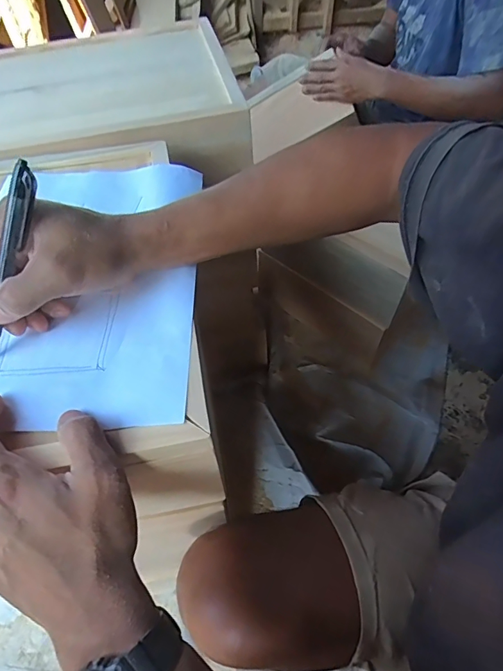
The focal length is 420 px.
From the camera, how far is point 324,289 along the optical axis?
90.5cm

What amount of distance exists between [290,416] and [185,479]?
54.9 cm

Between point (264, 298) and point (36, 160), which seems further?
point (264, 298)

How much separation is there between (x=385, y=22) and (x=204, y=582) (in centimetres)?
136.1

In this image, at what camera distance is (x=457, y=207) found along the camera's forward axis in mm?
273

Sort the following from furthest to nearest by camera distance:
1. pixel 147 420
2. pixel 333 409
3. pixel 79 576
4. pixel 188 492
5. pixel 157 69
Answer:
1. pixel 333 409
2. pixel 157 69
3. pixel 188 492
4. pixel 147 420
5. pixel 79 576

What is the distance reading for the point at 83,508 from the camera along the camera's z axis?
22.8 cm

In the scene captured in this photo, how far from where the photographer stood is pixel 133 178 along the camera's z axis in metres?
0.43

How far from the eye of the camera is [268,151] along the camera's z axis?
3.919 feet

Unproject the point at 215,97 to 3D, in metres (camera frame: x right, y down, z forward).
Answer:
(-0.044, -0.282, 0.518)

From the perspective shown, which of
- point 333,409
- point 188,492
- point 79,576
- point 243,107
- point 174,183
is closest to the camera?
point 79,576

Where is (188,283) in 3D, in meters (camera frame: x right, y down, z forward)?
(-0.051, -0.041, 0.341)

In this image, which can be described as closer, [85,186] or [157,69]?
[85,186]

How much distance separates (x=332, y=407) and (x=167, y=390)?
0.65m

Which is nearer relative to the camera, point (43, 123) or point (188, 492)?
point (188, 492)

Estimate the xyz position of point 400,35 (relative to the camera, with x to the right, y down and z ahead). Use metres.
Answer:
(0.380, -0.767, 1.129)

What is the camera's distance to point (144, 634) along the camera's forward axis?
0.700 ft

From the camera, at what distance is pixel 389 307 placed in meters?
0.81

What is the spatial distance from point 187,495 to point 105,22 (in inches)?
74.52

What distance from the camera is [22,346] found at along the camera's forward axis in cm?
31.3

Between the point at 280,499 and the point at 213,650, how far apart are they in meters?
0.45

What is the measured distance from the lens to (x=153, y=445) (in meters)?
0.26

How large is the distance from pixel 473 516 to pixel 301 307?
28.21 inches
